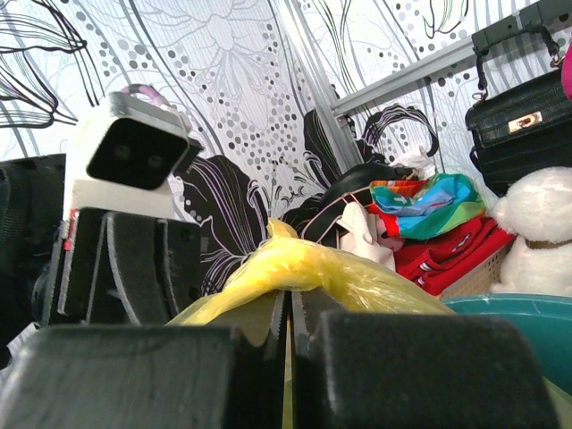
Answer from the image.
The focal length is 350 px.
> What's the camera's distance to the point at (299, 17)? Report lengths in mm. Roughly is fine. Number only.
790
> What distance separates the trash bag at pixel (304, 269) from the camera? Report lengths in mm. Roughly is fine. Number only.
115
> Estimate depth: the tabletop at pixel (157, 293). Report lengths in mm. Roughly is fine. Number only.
tabletop not visible
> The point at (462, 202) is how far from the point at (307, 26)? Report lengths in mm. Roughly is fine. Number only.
521
